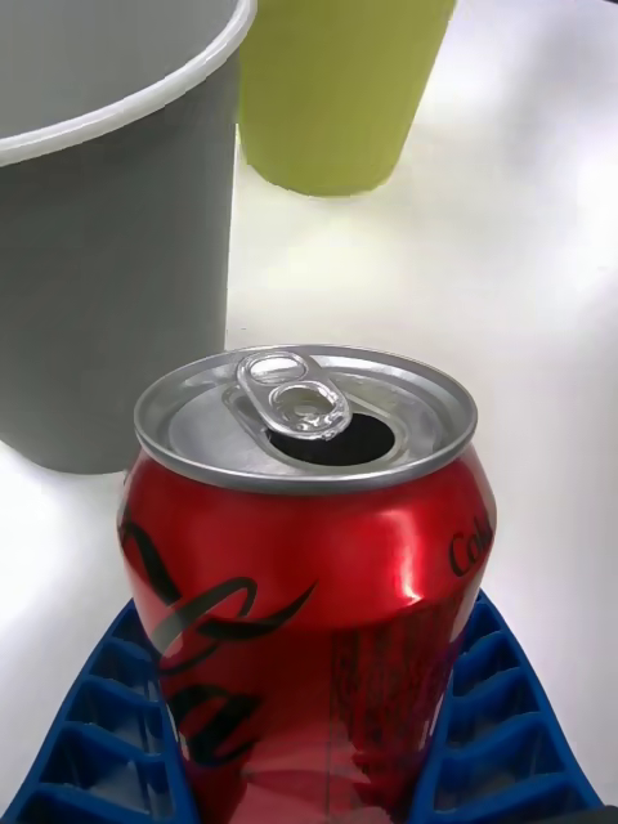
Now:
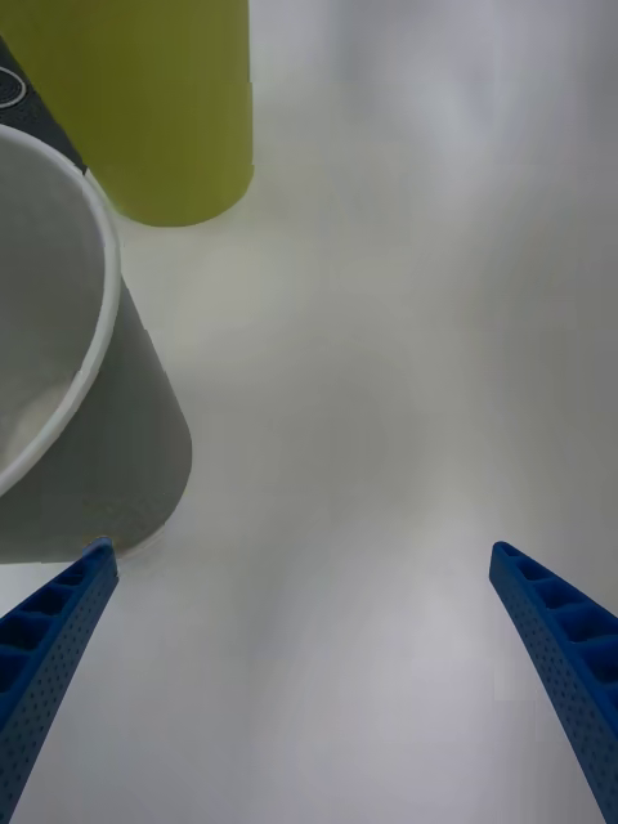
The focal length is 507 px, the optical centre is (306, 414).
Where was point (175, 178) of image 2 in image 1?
[316, 134]
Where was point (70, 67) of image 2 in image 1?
out of view
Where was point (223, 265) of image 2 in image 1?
[325, 242]
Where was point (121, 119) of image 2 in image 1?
[292, 37]
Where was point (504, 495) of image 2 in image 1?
[556, 597]
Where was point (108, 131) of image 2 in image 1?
[273, 48]
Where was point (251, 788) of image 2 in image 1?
out of view
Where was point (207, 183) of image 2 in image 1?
[344, 156]
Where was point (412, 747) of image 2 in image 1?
out of view
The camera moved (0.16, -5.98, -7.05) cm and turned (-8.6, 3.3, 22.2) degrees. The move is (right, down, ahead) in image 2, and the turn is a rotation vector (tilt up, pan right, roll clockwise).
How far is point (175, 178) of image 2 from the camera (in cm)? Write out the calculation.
Match in image 1: (316, 134)
Lens distortion: small
Corrected for the turn = (316, 134) rotated by (8.6, -3.3, -22.2) degrees = (153, 50)
Disparity in y = 50 - 178 = -128 px
Pixels from centre = 50 - 414 = -364 px
Depth = (focal length · move down - pixels from centre · move ahead) / disparity = (507 · (-5.98) - (-364) · (-7.05)) / (-128) = (-3031.86 - 2566.2) / (-128) = -5598.06 / (-128) = 43.7 cm
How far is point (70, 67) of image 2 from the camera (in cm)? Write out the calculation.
Match in image 1: out of view, so can't triangulate
Depth ≈ 32.0 cm
